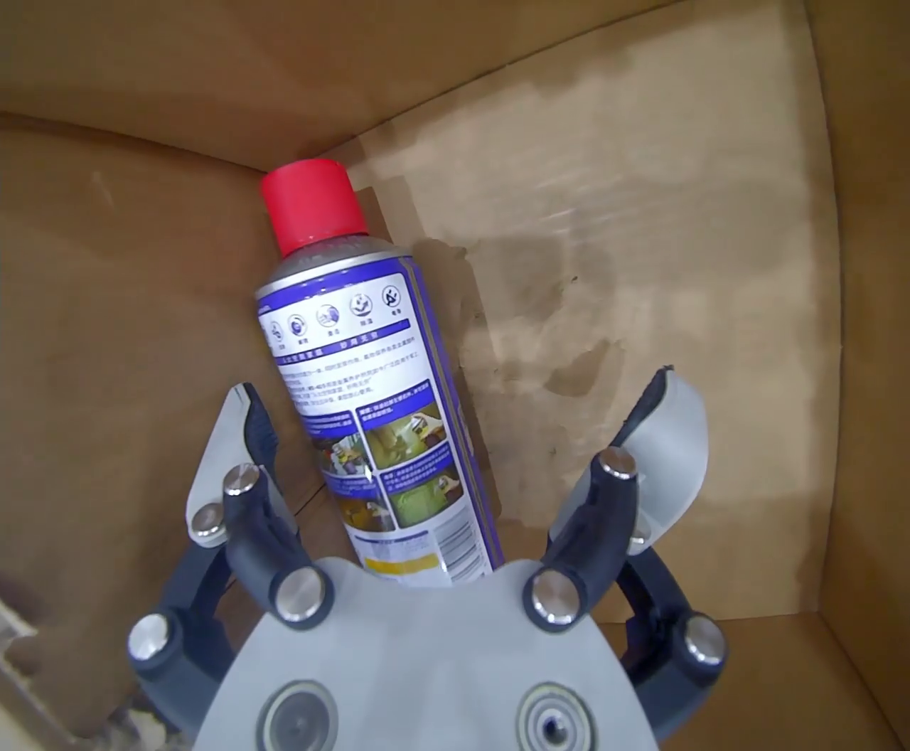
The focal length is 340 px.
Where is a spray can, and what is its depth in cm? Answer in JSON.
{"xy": [370, 370], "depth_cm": 11.1}
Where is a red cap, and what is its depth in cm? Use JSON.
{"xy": [313, 204], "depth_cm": 11.4}
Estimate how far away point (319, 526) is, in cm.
14.4
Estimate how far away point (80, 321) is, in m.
0.080
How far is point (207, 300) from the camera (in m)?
0.115
